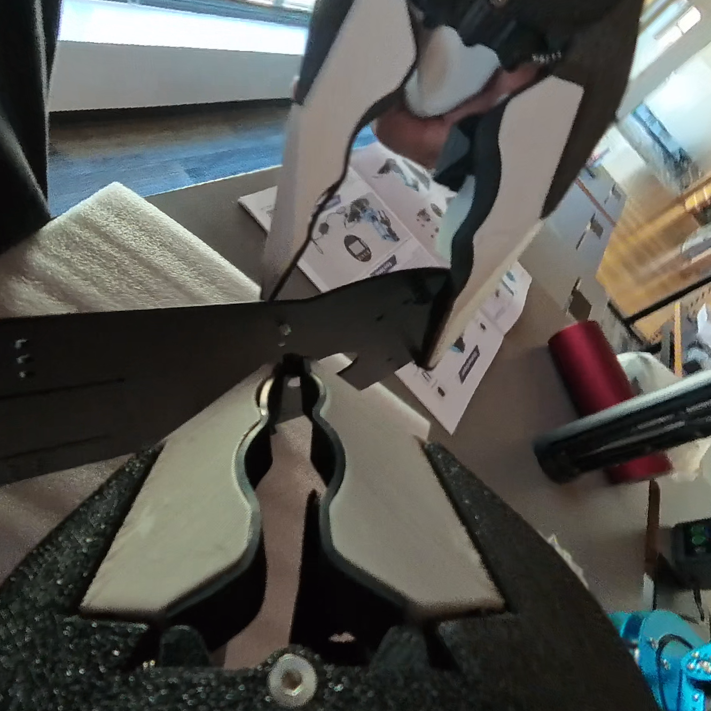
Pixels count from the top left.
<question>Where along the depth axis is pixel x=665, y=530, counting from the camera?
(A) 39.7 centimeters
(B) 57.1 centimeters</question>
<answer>(B) 57.1 centimeters</answer>
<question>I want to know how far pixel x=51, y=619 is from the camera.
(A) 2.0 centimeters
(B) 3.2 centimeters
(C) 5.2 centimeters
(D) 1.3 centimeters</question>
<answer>(C) 5.2 centimeters</answer>
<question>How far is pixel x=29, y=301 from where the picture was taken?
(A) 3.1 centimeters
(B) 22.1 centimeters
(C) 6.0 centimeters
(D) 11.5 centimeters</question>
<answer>(B) 22.1 centimeters</answer>
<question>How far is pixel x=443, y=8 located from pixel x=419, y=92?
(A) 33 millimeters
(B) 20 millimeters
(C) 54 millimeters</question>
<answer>(A) 33 millimeters</answer>
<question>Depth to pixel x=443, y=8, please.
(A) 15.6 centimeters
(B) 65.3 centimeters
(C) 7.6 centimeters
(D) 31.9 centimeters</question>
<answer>(A) 15.6 centimeters</answer>
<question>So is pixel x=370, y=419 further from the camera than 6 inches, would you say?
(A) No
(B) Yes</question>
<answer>(A) No</answer>
